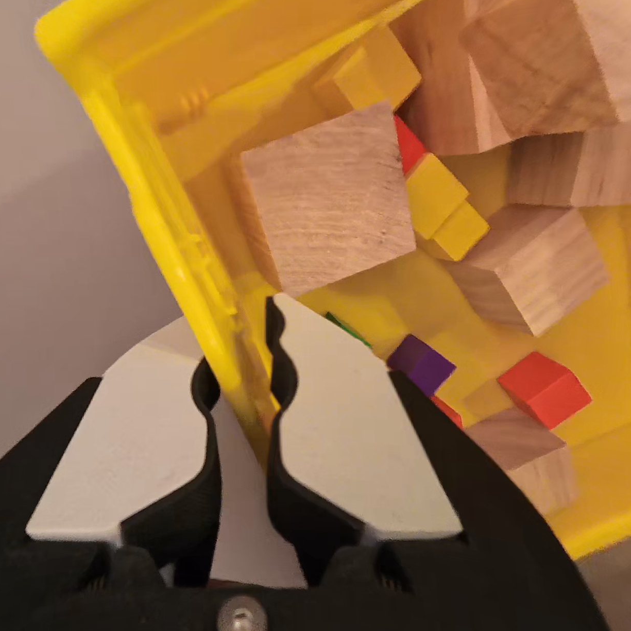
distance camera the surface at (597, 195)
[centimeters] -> around 18.3 cm
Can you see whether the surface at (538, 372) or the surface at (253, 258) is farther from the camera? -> the surface at (538, 372)
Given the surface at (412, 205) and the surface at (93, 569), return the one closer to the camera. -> the surface at (93, 569)
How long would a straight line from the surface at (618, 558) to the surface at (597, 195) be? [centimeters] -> around 30.1 cm
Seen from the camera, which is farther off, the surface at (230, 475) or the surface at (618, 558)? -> the surface at (618, 558)
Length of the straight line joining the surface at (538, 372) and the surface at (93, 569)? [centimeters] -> around 23.0 cm
